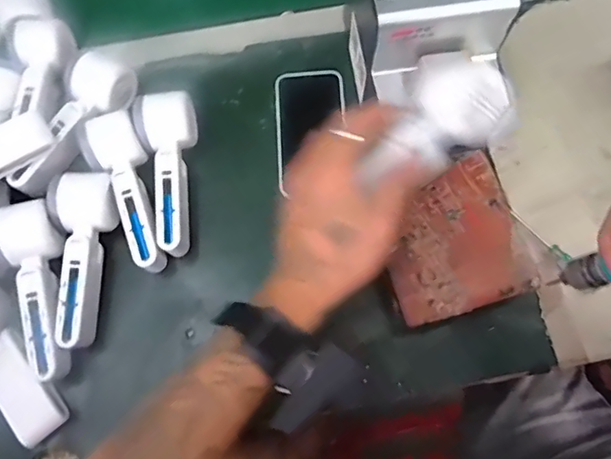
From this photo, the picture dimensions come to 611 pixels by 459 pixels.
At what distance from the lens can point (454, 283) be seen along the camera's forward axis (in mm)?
445

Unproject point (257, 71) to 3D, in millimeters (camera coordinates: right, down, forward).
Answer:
(-54, -176, 550)

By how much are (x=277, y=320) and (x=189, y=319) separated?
19.6cm

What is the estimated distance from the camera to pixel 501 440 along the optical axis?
587 millimetres

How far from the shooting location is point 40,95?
1.668 feet

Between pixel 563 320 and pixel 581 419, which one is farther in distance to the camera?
pixel 581 419

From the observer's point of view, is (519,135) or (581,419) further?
(581,419)

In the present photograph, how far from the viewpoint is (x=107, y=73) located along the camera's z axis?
522 millimetres

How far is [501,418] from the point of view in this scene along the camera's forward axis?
605mm

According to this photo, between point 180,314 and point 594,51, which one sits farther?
point 594,51

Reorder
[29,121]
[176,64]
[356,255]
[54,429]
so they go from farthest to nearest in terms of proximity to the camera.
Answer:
1. [176,64]
2. [29,121]
3. [54,429]
4. [356,255]

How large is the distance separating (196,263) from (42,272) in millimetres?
140

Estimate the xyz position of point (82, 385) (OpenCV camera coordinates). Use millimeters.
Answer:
(-211, 148, 466)

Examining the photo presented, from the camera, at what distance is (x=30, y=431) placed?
0.43 meters

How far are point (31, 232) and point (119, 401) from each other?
17.9 centimetres

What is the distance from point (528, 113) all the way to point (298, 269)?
340 mm

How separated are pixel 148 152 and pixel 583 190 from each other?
17.61 inches

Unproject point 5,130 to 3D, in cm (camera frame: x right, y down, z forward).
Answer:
(-28.8, -9.5, 47.4)

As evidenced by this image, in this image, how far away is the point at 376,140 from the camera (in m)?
0.37

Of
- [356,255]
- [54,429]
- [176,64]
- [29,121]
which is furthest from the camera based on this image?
[176,64]

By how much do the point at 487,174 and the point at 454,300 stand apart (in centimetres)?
12.8

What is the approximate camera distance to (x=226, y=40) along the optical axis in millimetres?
574

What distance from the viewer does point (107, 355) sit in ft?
1.57
